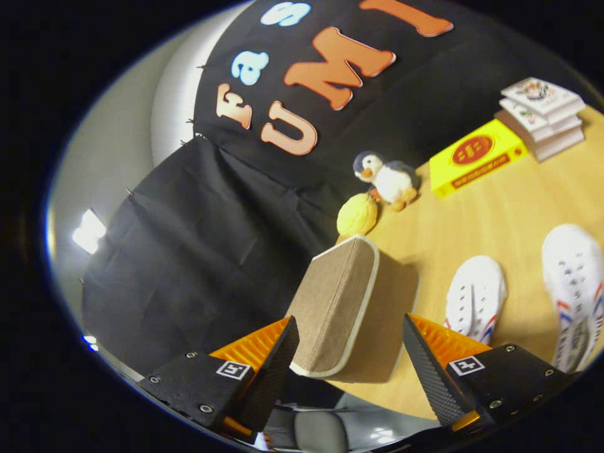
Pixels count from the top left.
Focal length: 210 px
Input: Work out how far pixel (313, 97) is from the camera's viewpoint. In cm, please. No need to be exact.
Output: That's 67 cm.
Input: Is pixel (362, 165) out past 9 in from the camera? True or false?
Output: true
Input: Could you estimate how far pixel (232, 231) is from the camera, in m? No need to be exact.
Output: Its depth is about 1.09 m.
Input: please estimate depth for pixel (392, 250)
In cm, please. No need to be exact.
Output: Somewhere near 48 cm.
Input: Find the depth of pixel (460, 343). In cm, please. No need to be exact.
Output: I'd estimate 7 cm.
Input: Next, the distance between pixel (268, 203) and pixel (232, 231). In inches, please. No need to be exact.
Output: My estimate is 11 in.
